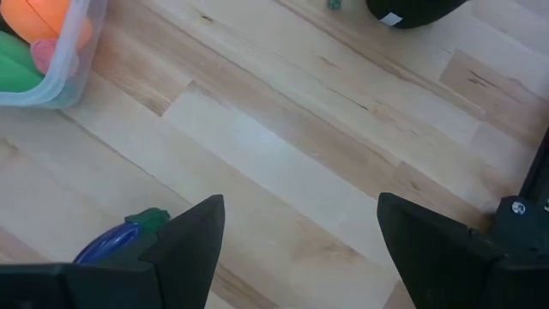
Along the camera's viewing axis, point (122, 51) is 252 millimetres out.
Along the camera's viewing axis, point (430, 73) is 264 millimetres out.
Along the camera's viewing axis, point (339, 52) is 264 millimetres out.
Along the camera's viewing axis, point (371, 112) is 252 millimetres out.
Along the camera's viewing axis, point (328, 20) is 272 millimetres out.
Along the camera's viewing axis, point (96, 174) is 226 millimetres out.
